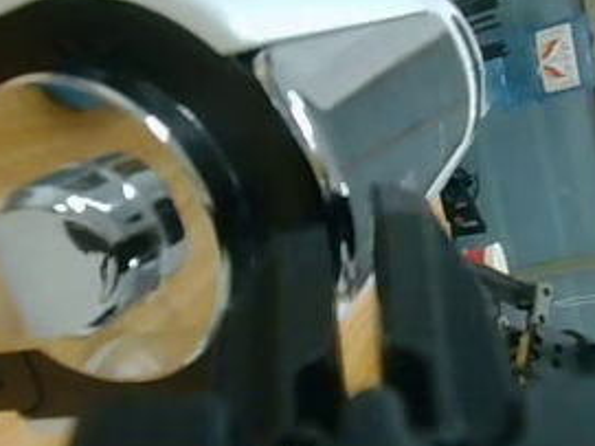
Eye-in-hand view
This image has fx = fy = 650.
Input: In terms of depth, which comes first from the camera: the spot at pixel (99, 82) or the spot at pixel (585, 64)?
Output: spot at pixel (99, 82)
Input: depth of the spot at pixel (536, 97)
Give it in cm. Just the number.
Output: 208.2
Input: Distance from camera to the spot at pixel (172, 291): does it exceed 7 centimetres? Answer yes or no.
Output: yes
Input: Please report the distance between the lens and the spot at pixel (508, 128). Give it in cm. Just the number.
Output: 214.8
